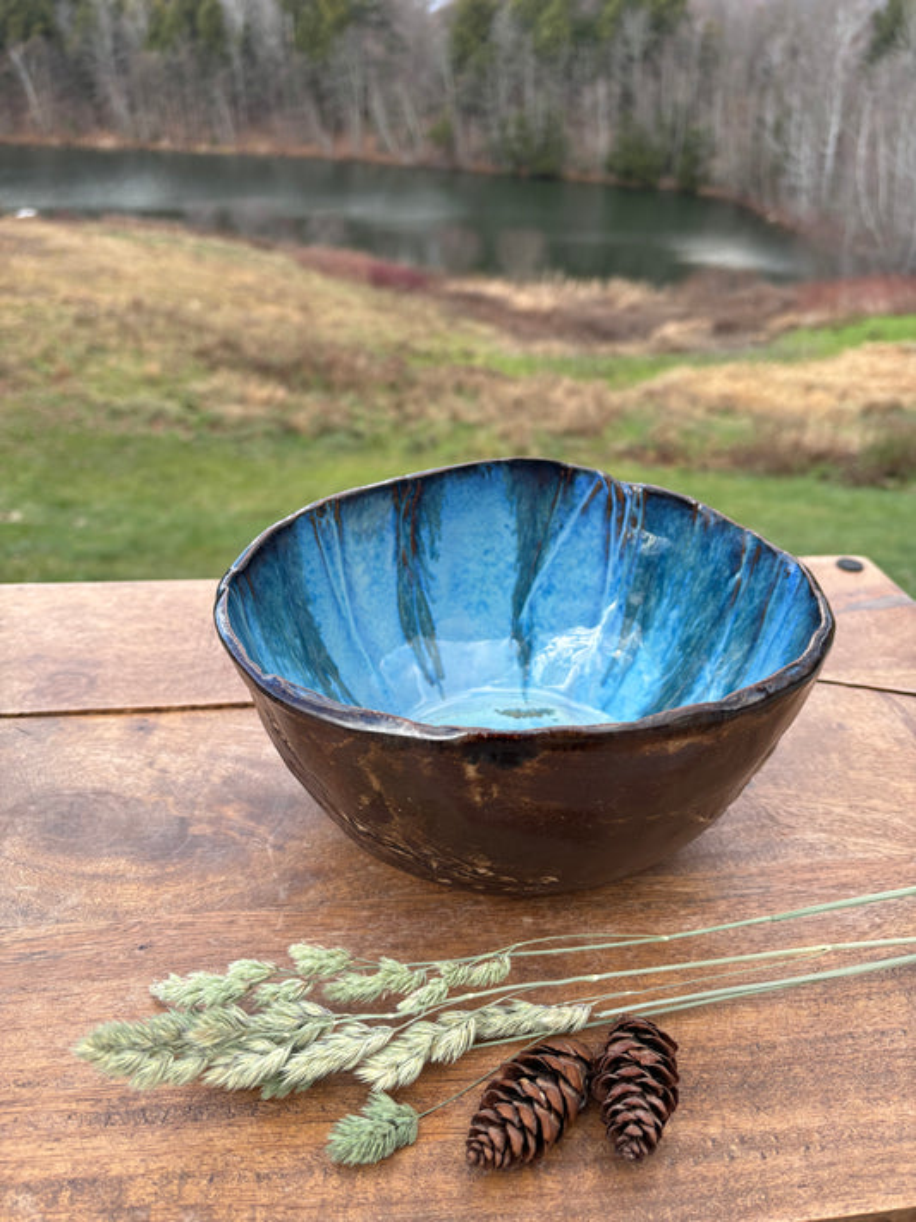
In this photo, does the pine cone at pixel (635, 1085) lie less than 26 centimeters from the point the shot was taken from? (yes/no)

No.

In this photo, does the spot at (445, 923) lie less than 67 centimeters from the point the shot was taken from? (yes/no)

Yes.

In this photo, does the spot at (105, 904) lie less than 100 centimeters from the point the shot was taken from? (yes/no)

Yes.

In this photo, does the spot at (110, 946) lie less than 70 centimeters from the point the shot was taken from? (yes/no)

Yes.

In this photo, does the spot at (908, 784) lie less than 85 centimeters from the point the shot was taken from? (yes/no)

Yes.

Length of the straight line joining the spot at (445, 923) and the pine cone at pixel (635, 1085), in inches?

3.4

